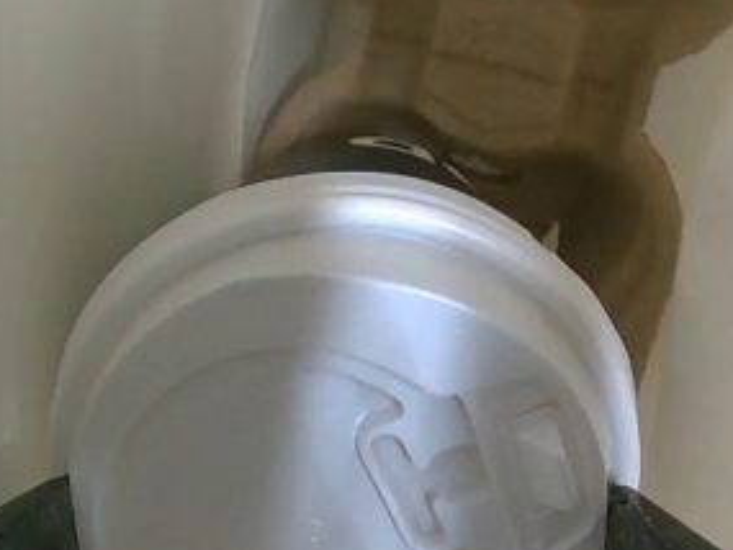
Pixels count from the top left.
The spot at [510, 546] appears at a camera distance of 13.6 cm.
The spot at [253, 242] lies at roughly 13.5 cm from the camera.
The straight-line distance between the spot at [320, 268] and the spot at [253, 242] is 1.1 cm.
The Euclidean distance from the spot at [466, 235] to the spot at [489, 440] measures 2.8 cm.
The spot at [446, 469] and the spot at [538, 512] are 1.4 cm apart.
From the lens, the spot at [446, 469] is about 13.4 cm away.
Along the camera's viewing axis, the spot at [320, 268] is 13.0 cm out.
